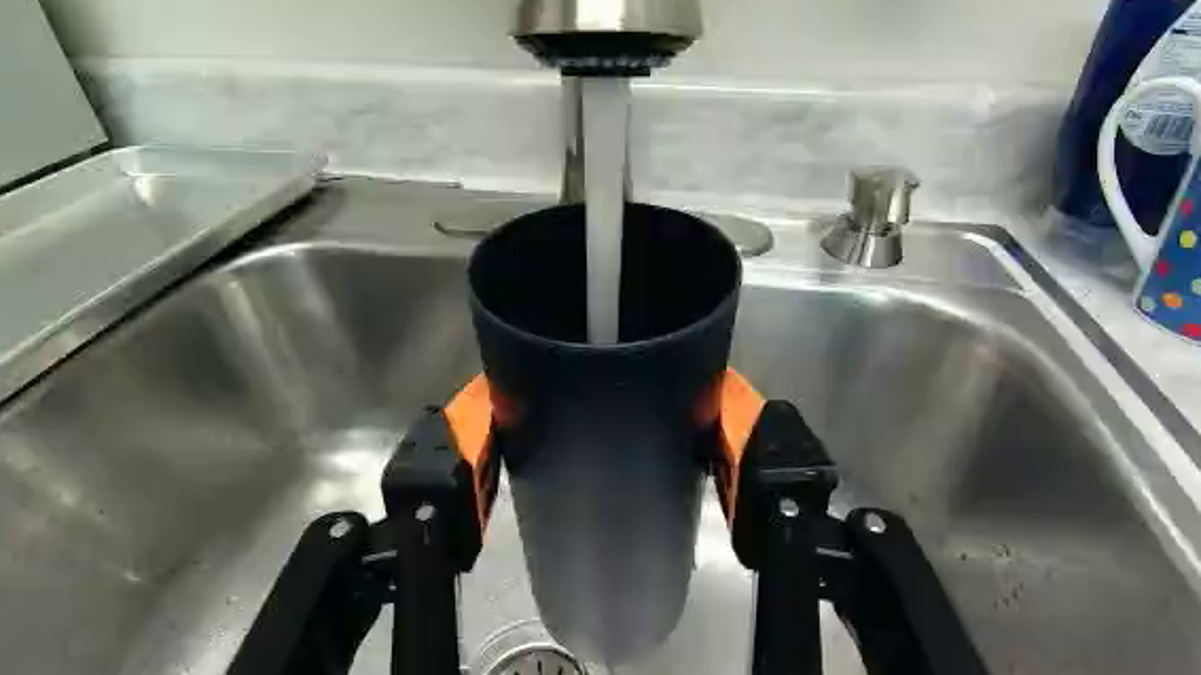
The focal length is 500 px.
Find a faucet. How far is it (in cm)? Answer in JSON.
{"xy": [863, 235], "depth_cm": 34.0}
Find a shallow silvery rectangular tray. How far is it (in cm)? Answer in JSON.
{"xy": [70, 261], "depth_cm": 35.3}
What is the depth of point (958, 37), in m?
0.37
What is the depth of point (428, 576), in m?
0.11
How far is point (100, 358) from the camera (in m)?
0.28
